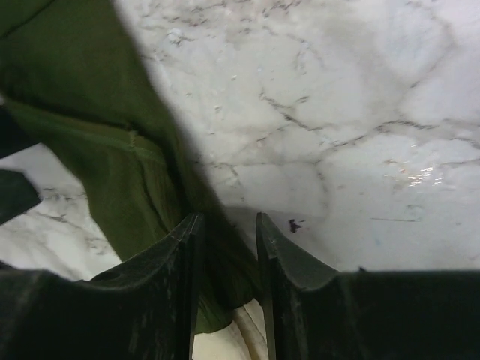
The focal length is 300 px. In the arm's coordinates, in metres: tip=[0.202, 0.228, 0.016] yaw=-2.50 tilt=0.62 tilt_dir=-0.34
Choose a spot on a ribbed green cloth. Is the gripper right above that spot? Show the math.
Ribbed green cloth: at (76, 88)
Going straight down, the gripper lands at: (237, 213)
Error right in the picture: about -0.085 m
Error up in the picture: about 0.065 m
Picture right, in the arm's axes = (cos(yaw), sin(yaw)) = (cos(-2.50), sin(-2.50)) = (-0.801, -0.598)
Picture up, in the arm's axes = (-sin(yaw), cos(yaw)) = (0.598, -0.801)
Move = error right * picture right + error up * picture up = -0.085 * (-0.801, -0.598) + 0.065 * (0.598, -0.801) = (0.107, -0.001) m
Goal = tip + move = (0.202, 0.228) + (0.107, -0.001) = (0.309, 0.227) m
Distance to move = sqrt(0.107^2 + (-0.001)^2) = 0.107 m
Lined up (within 0.02 m)? 0.107 >= 0.02, so no
